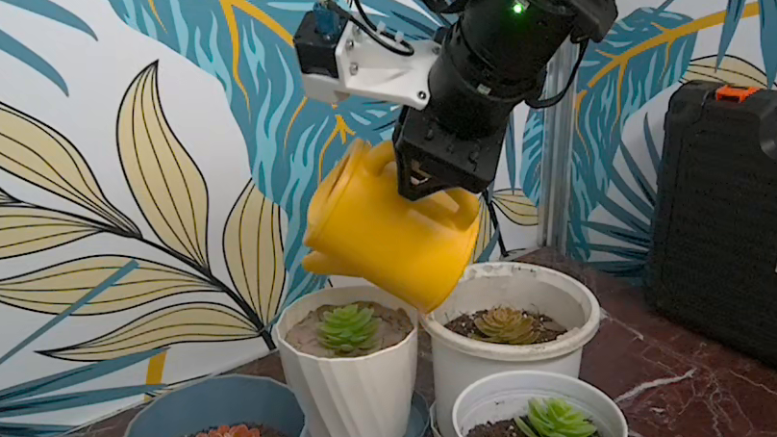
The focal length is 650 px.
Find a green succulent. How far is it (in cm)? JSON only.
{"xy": [558, 430], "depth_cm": 49.2}
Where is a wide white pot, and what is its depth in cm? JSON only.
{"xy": [352, 390], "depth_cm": 57.1}
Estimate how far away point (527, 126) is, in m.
1.04
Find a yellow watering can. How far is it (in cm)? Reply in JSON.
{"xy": [397, 242], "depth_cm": 50.2}
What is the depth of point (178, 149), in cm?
70.8
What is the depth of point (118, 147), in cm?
67.1
